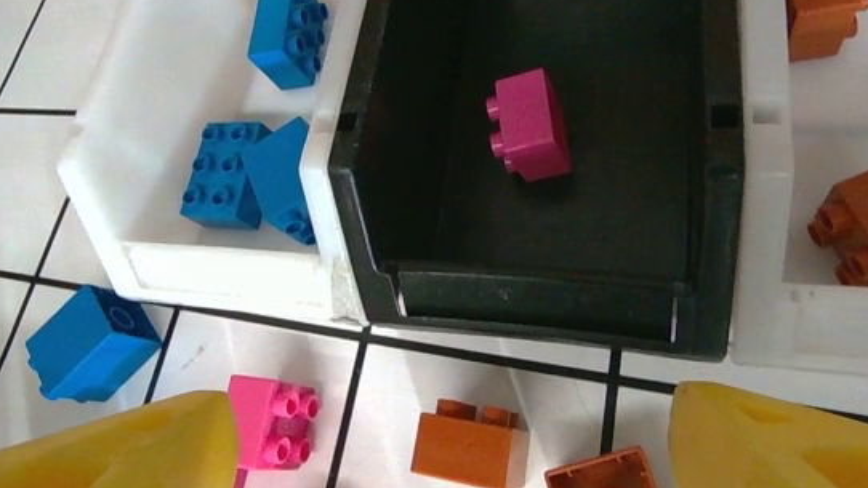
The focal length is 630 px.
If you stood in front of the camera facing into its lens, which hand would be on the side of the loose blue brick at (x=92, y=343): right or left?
right
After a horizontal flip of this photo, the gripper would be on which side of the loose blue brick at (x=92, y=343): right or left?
left
